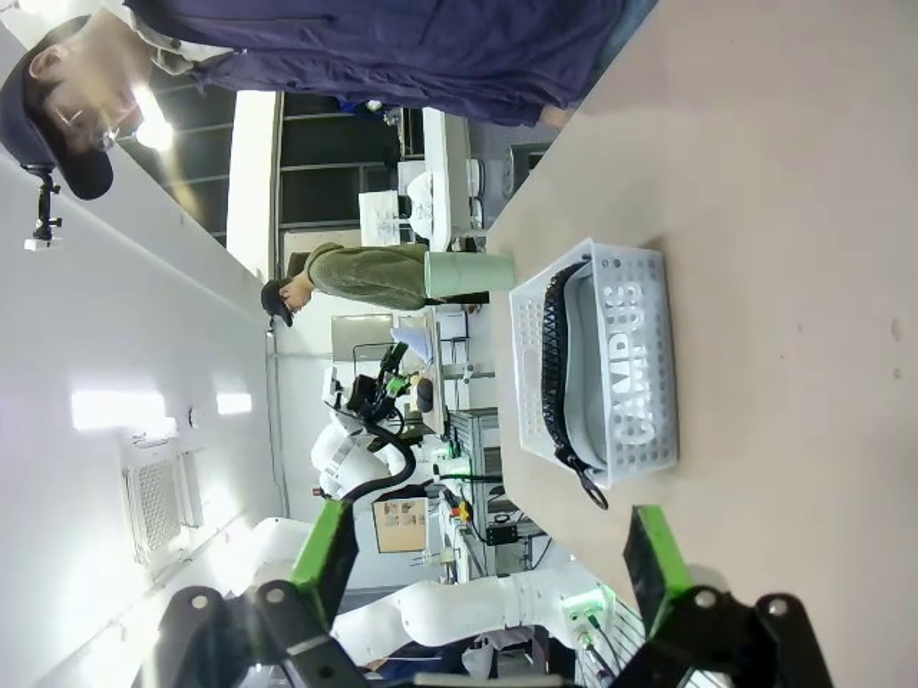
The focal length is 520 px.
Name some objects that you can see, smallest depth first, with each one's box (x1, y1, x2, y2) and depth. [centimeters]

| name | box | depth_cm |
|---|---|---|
| white plastic basket | [509, 239, 677, 489] | 43.3 |
| light green cup | [425, 252, 515, 298] | 91.4 |

